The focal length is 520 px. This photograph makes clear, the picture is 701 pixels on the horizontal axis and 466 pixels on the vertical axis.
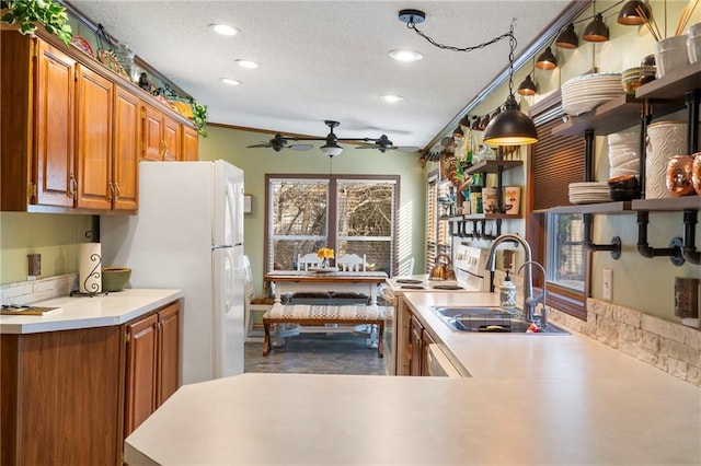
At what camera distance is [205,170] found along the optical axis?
3.43 m

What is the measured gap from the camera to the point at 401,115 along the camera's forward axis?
4984mm

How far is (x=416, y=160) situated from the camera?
273 inches

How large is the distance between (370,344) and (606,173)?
4.00 m

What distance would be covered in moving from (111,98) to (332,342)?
3.70 meters

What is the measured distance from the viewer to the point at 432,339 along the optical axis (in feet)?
8.04

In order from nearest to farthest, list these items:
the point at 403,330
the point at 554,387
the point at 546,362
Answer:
the point at 554,387
the point at 546,362
the point at 403,330

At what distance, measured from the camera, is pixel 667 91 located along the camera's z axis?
4.68ft

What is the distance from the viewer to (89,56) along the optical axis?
2.72m

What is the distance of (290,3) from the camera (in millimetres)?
2664

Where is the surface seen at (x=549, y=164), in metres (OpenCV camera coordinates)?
(1.05, -0.36, 2.77)

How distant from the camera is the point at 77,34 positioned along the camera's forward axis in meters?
3.15

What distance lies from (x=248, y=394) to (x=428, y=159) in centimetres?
514

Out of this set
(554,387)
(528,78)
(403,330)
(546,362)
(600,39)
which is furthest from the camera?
(403,330)

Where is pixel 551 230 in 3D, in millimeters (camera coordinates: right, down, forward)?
(1102, -15, 2871)

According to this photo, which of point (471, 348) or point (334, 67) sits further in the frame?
point (334, 67)

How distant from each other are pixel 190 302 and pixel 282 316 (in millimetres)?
1827

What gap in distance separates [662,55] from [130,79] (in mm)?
3033

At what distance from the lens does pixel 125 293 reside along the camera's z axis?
3.23 metres

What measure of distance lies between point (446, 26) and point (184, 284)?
224 cm

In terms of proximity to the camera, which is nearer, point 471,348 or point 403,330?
point 471,348

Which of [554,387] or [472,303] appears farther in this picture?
[472,303]

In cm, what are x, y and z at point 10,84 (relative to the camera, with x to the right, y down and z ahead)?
(-147, -64, 227)
